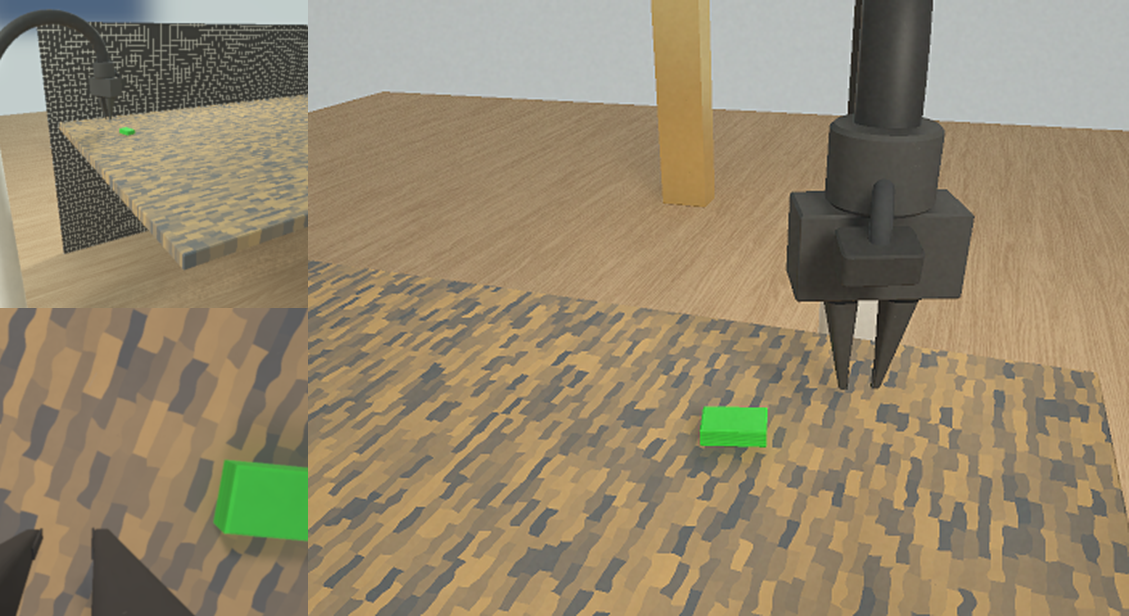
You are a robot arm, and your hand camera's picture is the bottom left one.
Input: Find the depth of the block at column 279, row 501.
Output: 16.2 cm
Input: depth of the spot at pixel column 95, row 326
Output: 14.8 cm
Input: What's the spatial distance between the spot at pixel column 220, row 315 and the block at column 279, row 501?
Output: 8.8 cm
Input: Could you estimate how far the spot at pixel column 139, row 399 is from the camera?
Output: 15.8 cm
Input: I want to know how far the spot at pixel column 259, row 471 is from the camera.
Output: 15.7 cm
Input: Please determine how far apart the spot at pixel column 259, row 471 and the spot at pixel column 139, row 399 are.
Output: 6.3 cm
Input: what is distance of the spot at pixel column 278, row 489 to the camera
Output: 16.1 cm
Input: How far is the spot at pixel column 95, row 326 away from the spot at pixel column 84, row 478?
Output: 7.1 cm
